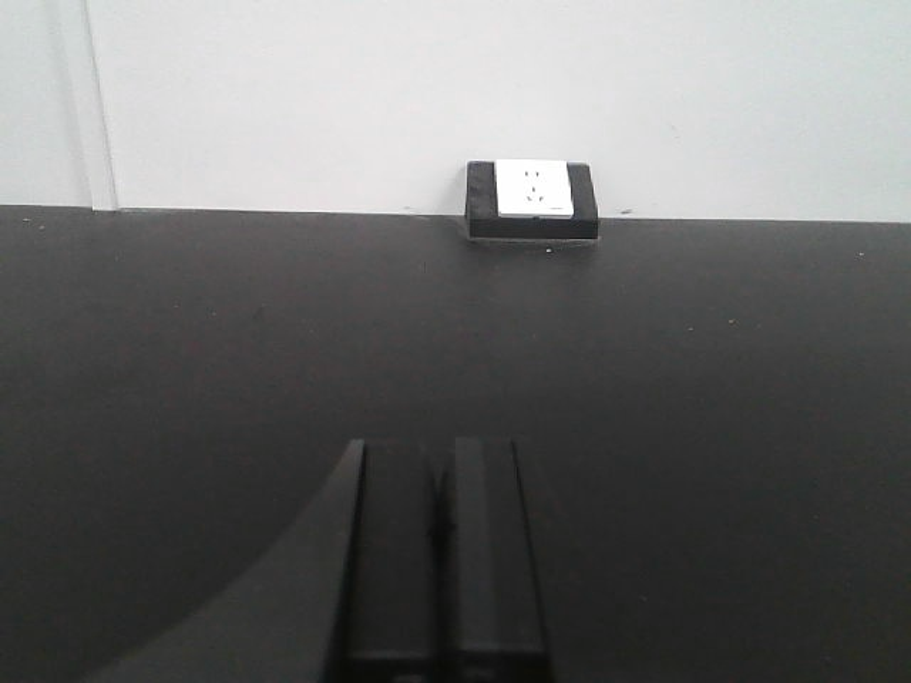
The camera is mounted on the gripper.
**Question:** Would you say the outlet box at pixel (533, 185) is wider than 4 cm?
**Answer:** yep

